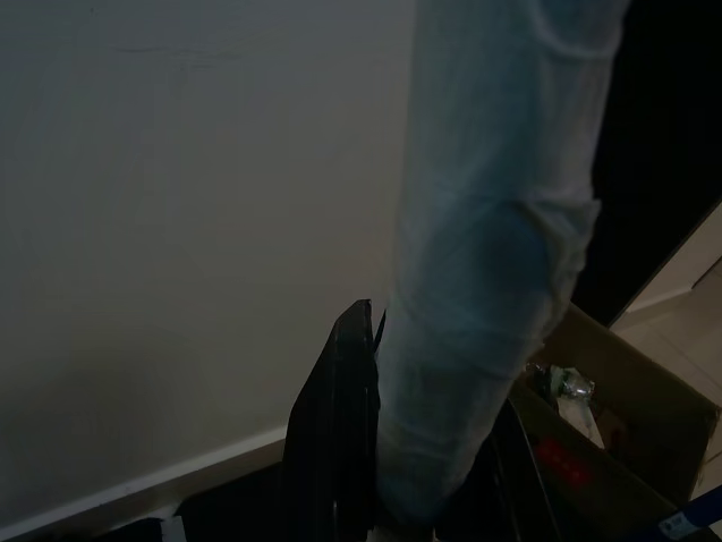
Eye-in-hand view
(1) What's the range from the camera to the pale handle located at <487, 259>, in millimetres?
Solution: The depth is 65 millimetres.
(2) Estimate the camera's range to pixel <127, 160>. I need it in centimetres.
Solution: 32.0 centimetres or so.
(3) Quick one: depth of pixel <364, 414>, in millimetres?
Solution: It's roughly 68 millimetres from the lens.
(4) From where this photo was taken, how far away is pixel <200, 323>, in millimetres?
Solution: Depth: 459 millimetres.
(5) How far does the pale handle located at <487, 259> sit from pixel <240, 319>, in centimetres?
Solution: Roughly 44.4 centimetres.
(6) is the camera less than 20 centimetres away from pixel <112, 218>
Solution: No.
